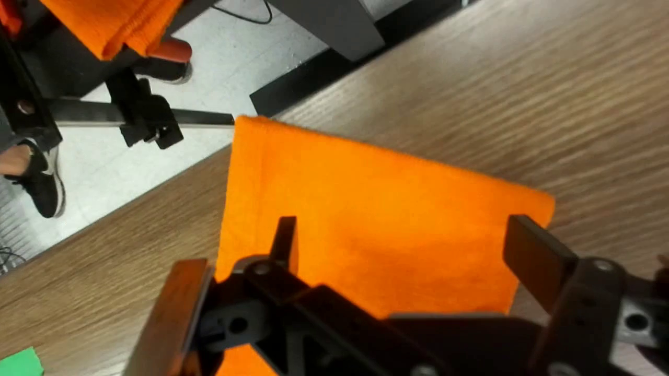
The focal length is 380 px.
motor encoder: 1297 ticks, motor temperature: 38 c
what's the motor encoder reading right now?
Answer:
1297 ticks
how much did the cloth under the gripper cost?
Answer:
i can't tell its price from a photo.
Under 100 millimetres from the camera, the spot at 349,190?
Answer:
no
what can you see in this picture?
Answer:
there's orange fabric, a wood-look tabletop, a black gripper, a bit of something green, some dark metal parts, and a shoe on a pale floor.
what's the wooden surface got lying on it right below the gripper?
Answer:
a folded orange cloth
